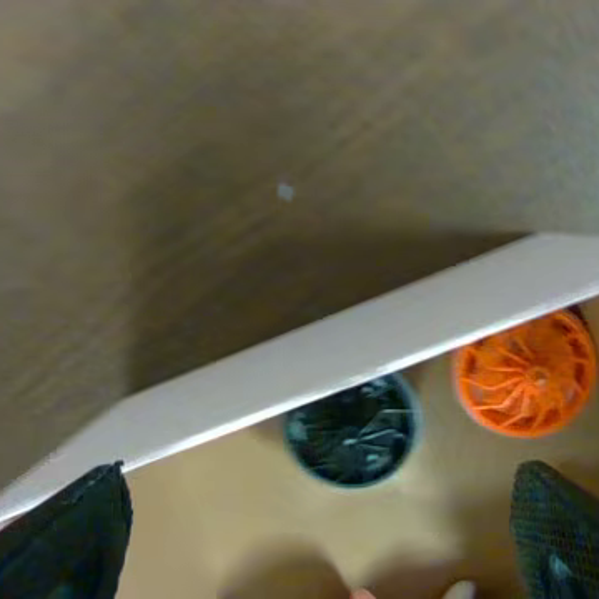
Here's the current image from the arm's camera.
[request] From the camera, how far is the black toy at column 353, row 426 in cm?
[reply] 20.1 centimeters
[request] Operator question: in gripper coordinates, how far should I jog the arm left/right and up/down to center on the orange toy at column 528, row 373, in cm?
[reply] right 7.4 centimeters / down 3.7 centimeters
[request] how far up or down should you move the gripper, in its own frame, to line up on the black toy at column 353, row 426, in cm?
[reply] down 5.8 centimeters
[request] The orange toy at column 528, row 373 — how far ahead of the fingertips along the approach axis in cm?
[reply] 9.3 centimeters
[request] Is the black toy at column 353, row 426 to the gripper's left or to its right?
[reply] right
